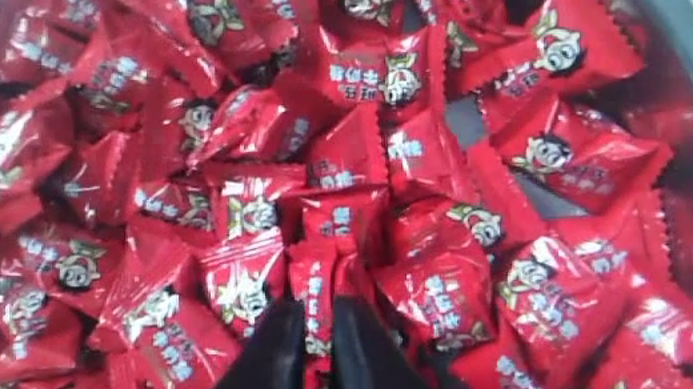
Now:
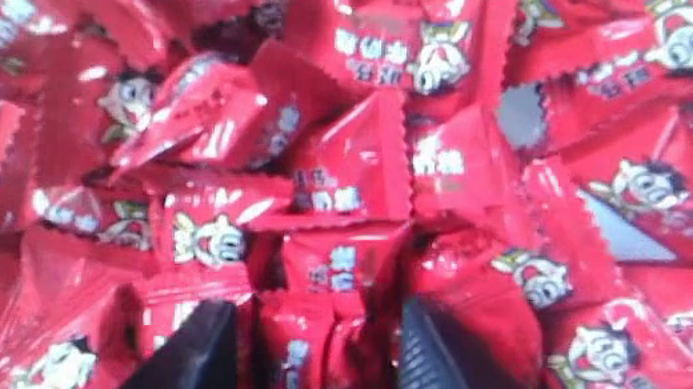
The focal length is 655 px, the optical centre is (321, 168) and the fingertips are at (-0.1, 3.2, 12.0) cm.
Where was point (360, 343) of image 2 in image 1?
[356, 273]
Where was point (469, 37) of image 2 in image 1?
[418, 63]
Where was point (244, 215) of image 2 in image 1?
[274, 194]
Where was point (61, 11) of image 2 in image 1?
[154, 64]
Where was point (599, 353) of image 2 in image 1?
[526, 274]
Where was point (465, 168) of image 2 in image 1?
[423, 152]
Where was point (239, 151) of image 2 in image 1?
[269, 147]
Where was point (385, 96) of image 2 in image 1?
[365, 107]
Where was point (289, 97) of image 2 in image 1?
[301, 111]
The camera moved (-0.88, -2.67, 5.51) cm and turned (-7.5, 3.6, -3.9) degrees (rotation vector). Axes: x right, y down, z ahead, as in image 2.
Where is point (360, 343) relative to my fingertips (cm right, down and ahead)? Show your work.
In image 1: (356, 273)
Lens distortion: small
Corrected for the turn = (356, 273) rotated by (7.5, -3.6, 3.9) degrees = (310, 187)
Parallax in y = 187 - 343 = -156 px
Pixels from centre = 187 - 168 = 19 px
Depth = (focal length · move down - pixels from centre · move ahead) / parallax = (655 · (-2.67) - 19 · 5.51) / (-156) = (-1748.85 - 104.69) / (-156) = -1853.54 / (-156) = 11.9 cm
Right of the camera = (x - centre x) · depth / focal length = (360 - 321) · 11.9 / 655 = 0.7 cm
Down from the camera = (y - centre y) · depth / focal length = (343 - 168) · 11.9 / 655 = 3.2 cm
From the fingertips = (right, down, depth) - fingertips = (0.7, 3.2, 11.9) - (-0.1, 3.2, 12.0) = (0.8, 0.0, -0.1) cm
Between the fingers? yes
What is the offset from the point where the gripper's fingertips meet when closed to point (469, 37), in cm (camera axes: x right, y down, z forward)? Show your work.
In image 1: (418, 63)
Lens distortion: small
Corrected for the turn = (418, 63) rotated by (7.5, -3.6, 3.9) degrees = (388, -20)
Parallax in x = 388 - 469 = -81 px
Pixels from centre = 388 - 321 = 67 px
Depth = (focal length · move right - pixels from centre · move ahead) / parallax = (655 · (-0.88) - 67 · 5.51) / (-81) = (-576.4 - 369.17) / (-81) = -945.57 / (-81) = 11.7 cm
Right of the camera = (x - centre x) · depth / focal length = (469 - 321) · 11.7 / 655 = 2.6 cm
Down from the camera = (y - centre y) · depth / focal length = (37 - 168) · 11.7 / 655 = -2.3 cm
From the fingertips = (right, down, depth) - fingertips = (2.6, -2.3, 11.7) - (-0.1, 3.2, 12.0) = (2.7, -5.5, -0.3) cm
Between the fingers? no
